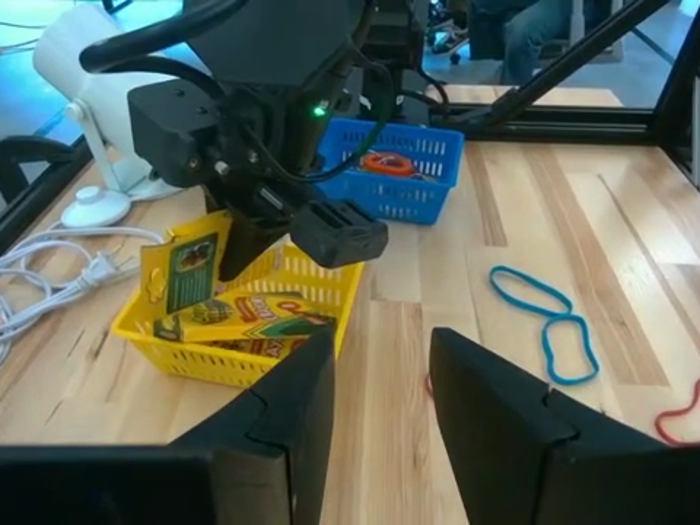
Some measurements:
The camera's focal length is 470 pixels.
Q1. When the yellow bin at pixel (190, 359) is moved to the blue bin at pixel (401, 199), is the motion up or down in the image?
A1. Up.

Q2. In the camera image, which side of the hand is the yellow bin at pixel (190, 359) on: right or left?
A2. Left.

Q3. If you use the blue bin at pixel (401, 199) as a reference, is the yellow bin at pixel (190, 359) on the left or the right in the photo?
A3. Left.

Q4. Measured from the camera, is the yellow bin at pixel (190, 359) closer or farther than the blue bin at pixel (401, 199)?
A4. Closer.

